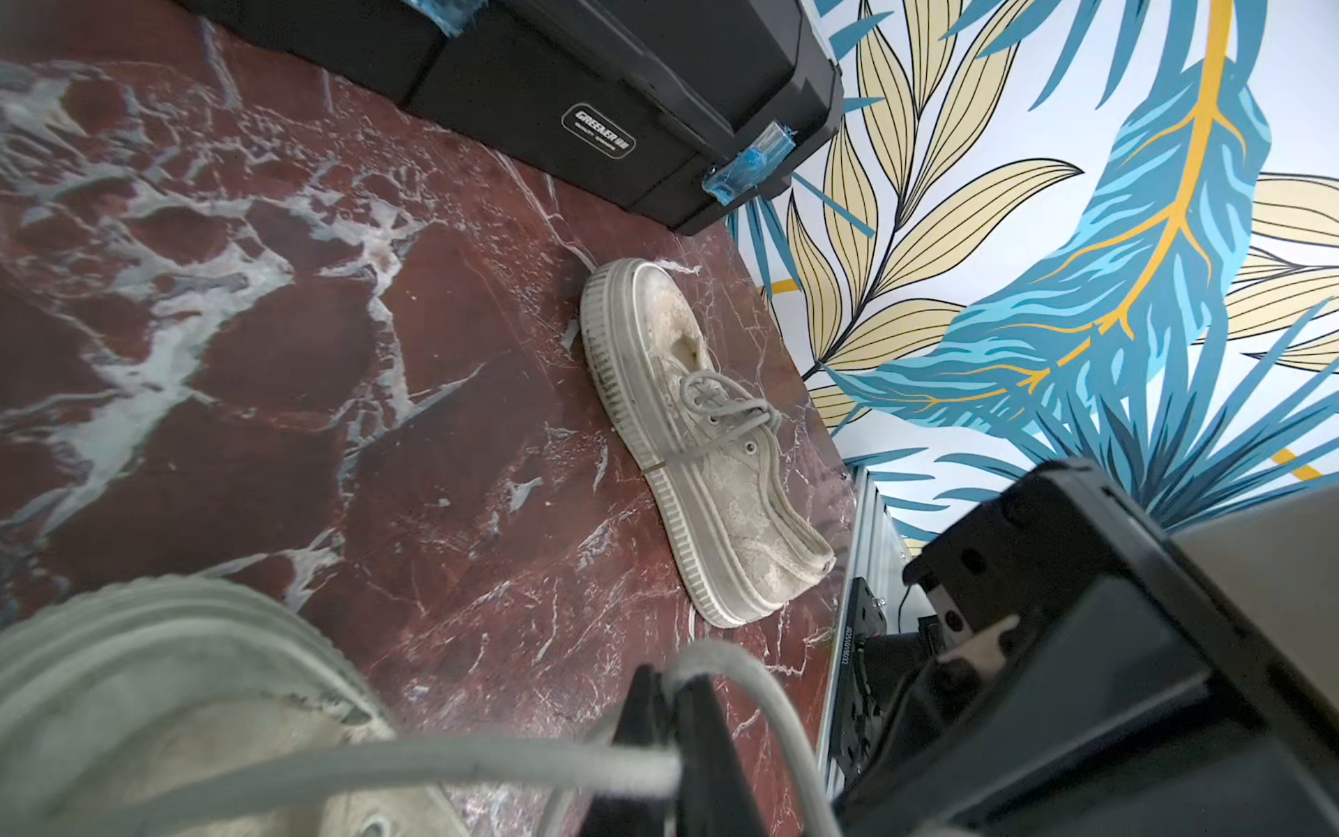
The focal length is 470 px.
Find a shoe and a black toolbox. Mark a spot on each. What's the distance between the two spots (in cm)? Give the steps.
Shoe: pixel (694, 428), depth ~ 29.9 cm
Black toolbox: pixel (625, 94), depth ~ 28.5 cm
Gap in the image plane ~ 19.6 cm
Depth gap = 29.9 - 28.5 = 1.4 cm
Total distance = sqrt(gap in the image plane**2 + depth gap**2) = sqrt(19.6**2 + 1.4**2) = 19.6 cm
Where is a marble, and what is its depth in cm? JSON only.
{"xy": [300, 405], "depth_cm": 18.1}
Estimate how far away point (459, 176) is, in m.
0.280
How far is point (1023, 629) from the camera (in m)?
0.104
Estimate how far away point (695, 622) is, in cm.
31.6
